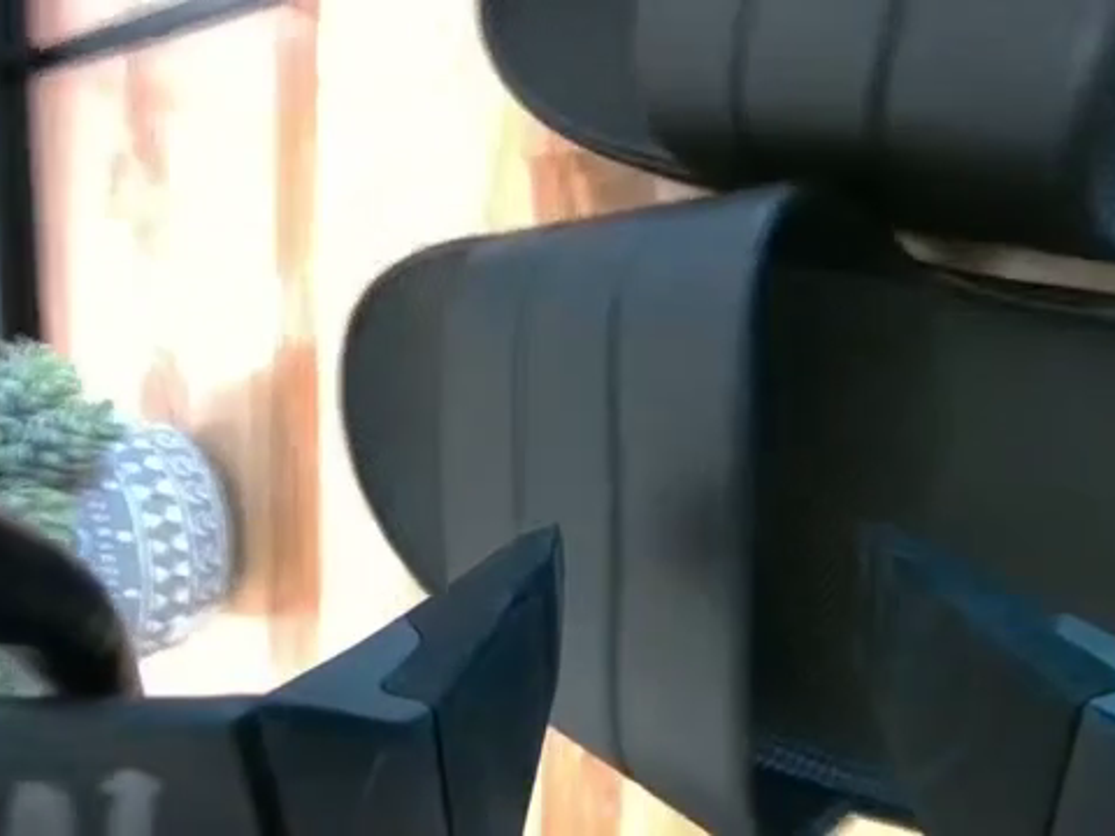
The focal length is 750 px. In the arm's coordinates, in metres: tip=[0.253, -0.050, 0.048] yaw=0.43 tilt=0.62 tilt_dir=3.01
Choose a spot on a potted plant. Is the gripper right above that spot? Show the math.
Potted plant: at (52, 512)
Spot straight below the gripper: (712, 554)
Error right in the image ~ -0.222 m
Error up in the image ~ -0.009 m, after correcting for the viewing angle (in raw pixels, the point is above the landing spot)
Image right, in the arm's axes = (cos(yaw), sin(yaw)) = (cos(0.43), sin(0.43)) = (0.909, 0.417)
Image up, in the arm's axes = (-sin(yaw), cos(yaw)) = (-0.417, 0.909)
Move = error right * image right + error up * image up = -0.222 * (0.909, 0.417) + (-0.009) * (-0.417, 0.909) = (-0.198, -0.101) m
Target = tip + move = (0.253, -0.050) + (-0.198, -0.101) = (0.055, -0.151) m
Distance to move = sqrt((-0.198)**2 + (-0.101)**2) = 0.222 m
Lined up (within 0.02 m)? 0.222 >= 0.02, so no
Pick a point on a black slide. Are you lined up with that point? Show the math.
Black slide: at (911, 442)
Spot straight below the gripper: (712, 554)
Error right in the image ~ 0.020 m
Error up in the image ~ 0.015 m
Image right, in the arm's axes = (cos(yaw), sin(yaw)) = (cos(0.43), sin(0.43)) = (0.909, 0.417)
Image up, in the arm's axes = (-sin(yaw), cos(yaw)) = (-0.417, 0.909)
Move = error right * image right + error up * image up = 0.020 * (0.909, 0.417) + 0.015 * (-0.417, 0.909) = (0.012, 0.022) m
Target = tip + move = (0.253, -0.050) + (0.012, 0.022) = (0.265, -0.028) m
Distance to move = sqrt(0.012**2 + 0.022**2) = 0.025 m
Lined up (within 0.02 m)? 0.025 >= 0.02, so no
